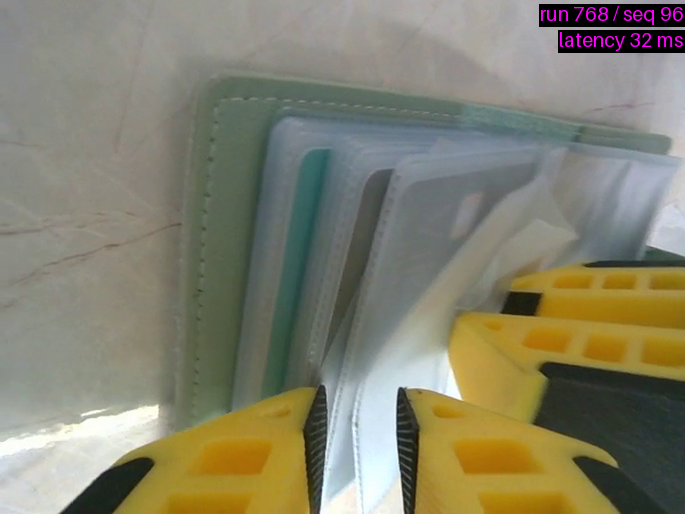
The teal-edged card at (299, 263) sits four centimetres from the gripper's fingertips.
